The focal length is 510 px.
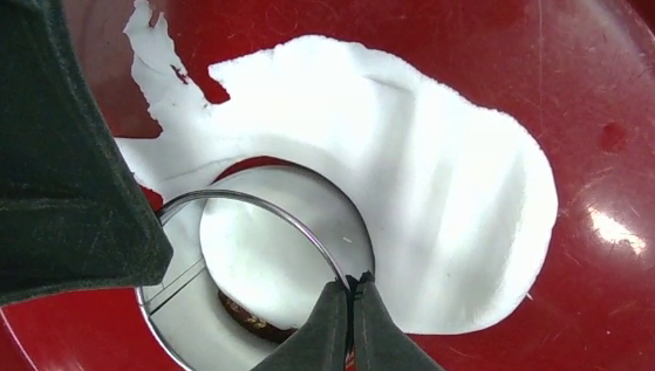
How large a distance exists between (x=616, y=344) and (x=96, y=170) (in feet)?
0.500

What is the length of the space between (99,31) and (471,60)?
0.114 meters

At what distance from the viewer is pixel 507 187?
13.7cm

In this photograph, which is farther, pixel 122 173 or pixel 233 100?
pixel 233 100

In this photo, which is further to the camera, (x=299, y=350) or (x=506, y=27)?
(x=506, y=27)

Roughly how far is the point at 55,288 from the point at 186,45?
0.079 meters

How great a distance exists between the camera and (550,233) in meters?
0.140

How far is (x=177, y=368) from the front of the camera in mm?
210

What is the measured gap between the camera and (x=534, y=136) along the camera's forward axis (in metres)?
0.134

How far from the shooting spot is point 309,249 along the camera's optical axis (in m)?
0.159

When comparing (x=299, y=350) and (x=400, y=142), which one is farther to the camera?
(x=400, y=142)

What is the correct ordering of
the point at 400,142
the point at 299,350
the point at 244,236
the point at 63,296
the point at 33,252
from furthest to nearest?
the point at 63,296 > the point at 244,236 > the point at 400,142 > the point at 33,252 > the point at 299,350

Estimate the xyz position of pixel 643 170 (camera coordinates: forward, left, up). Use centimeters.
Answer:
(12.9, -8.4, 0.4)

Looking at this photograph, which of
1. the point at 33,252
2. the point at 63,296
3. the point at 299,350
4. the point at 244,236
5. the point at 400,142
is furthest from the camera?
the point at 63,296

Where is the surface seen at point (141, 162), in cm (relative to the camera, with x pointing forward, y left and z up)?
(17.7, 6.3, 0.8)

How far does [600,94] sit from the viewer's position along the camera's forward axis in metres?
0.127

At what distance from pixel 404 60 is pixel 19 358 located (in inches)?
8.59

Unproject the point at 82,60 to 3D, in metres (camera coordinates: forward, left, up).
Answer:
(0.171, 0.078, 0.040)

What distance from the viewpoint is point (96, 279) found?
13.3cm

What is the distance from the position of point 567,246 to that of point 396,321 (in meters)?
0.057

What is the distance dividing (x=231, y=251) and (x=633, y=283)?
0.124 m

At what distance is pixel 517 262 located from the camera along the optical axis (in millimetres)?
142

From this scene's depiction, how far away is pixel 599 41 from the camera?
0.124 m
